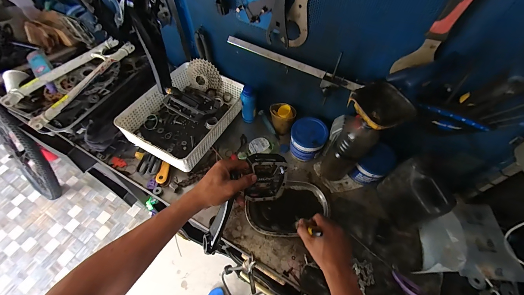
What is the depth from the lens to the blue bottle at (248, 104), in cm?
73.8
